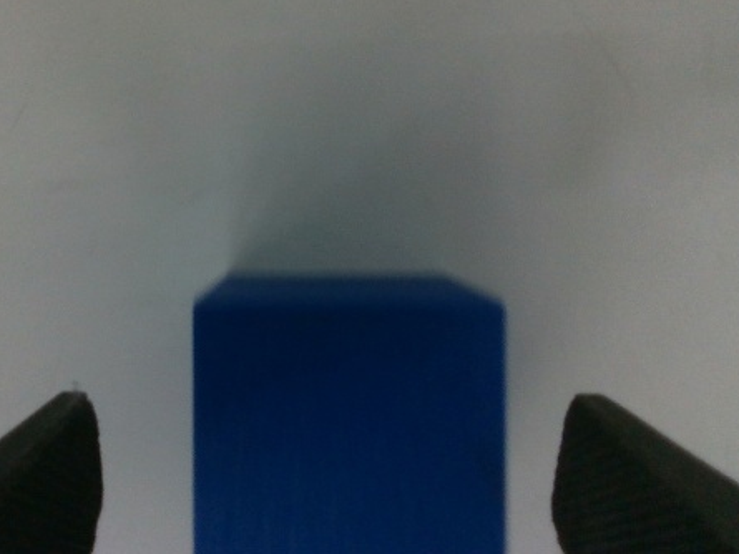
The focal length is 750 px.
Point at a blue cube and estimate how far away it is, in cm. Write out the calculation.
Location: (347, 413)
Edges: (193, 414), (505, 414)
Apparent size = 505 - 193 = 312 px
Physical size ≈ 4.8 cm
Distance from the camera = focal length * physical size / apparent size = 750 * 4.8 / 312 = 11.5 cm
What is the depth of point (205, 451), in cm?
11.5
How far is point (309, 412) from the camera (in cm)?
11.4
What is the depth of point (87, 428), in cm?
11.6
